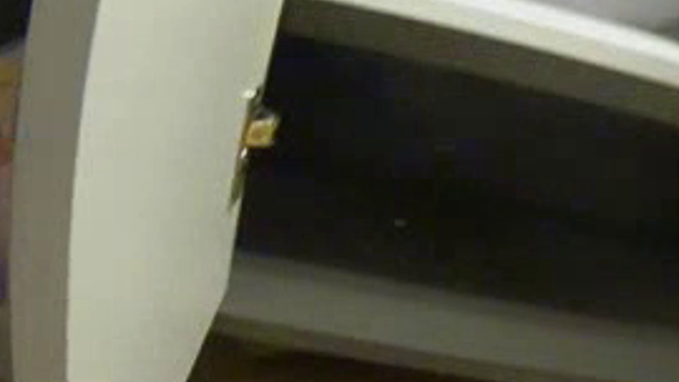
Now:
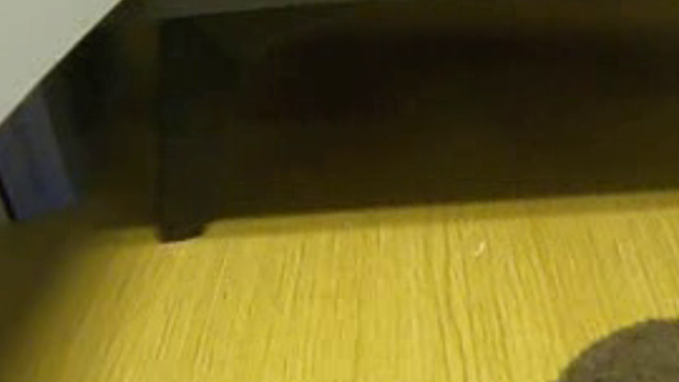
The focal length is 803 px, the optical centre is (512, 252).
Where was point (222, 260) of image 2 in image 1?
out of view
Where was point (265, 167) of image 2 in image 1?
out of view
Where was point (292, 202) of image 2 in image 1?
out of view
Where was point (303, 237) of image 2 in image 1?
out of view
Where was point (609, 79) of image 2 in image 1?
out of view
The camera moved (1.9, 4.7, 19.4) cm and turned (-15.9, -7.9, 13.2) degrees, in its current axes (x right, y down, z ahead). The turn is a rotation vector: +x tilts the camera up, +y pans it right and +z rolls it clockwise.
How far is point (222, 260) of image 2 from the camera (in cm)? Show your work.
In image 1: out of view, so can't triangulate
Estimated depth: about 31.2 cm
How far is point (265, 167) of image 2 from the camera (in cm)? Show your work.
In image 1: out of view, so can't triangulate
Estimated depth: about 36.8 cm
